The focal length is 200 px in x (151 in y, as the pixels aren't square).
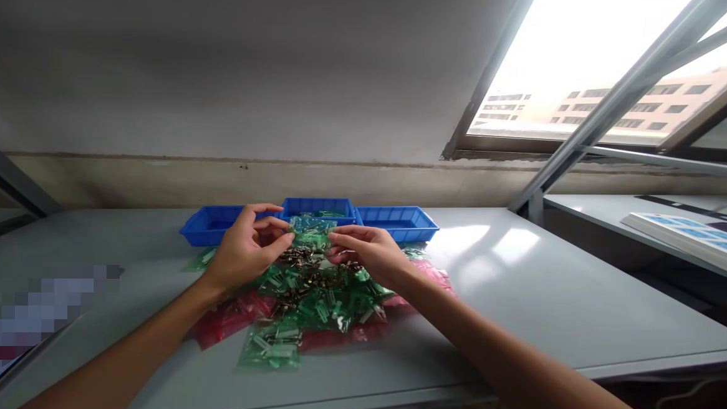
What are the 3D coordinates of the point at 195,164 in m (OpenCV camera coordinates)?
(-0.408, -0.130, 0.422)

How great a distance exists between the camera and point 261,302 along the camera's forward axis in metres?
0.236

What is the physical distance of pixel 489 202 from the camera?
0.672 meters

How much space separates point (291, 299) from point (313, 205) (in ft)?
0.848

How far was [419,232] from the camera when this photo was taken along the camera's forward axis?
1.264 feet

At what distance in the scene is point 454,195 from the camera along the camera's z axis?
0.642m

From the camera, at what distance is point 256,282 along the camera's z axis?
25.6 centimetres

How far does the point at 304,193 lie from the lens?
53.6cm

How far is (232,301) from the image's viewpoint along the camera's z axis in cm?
23.2

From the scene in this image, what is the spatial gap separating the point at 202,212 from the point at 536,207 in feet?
2.607

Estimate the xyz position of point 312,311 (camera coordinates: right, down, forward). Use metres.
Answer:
(-0.063, 0.171, 0.236)

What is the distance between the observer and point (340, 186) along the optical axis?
1.785ft

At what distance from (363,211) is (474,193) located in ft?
1.301

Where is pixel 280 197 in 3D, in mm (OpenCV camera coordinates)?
(-238, -28, 531)

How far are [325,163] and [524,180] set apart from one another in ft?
1.917

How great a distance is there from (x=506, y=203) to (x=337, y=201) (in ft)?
1.765

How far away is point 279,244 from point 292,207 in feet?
0.729

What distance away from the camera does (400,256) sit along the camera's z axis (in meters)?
0.241
